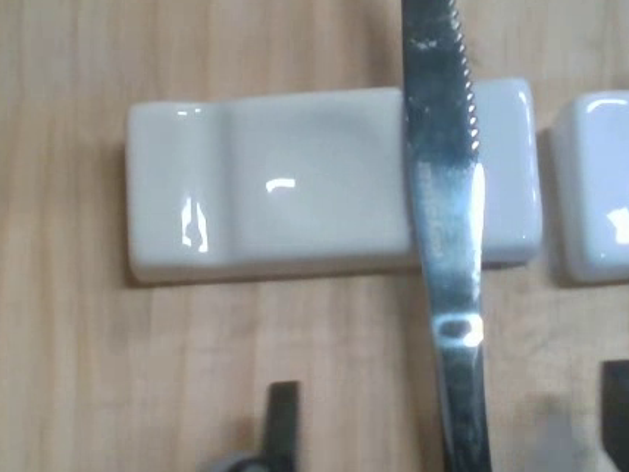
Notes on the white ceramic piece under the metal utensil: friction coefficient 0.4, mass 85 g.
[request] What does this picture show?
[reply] A metal knife with a serrated edge rests across a glossy white ceramic rest on a light wooden surface, with part of another white piece at the right and dark gripper parts at the bottom.
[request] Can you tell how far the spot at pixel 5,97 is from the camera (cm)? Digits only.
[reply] 24.8
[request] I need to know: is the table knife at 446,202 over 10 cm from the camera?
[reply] yes
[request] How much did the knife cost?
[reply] The photo can't show what the knife cost.
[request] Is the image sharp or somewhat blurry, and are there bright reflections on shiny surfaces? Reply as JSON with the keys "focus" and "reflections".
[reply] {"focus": "somewhat blurry", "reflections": true}
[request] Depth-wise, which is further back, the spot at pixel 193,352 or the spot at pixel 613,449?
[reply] spot at pixel 193,352
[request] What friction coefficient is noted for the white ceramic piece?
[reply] The noted friction coefficient is 0.4.
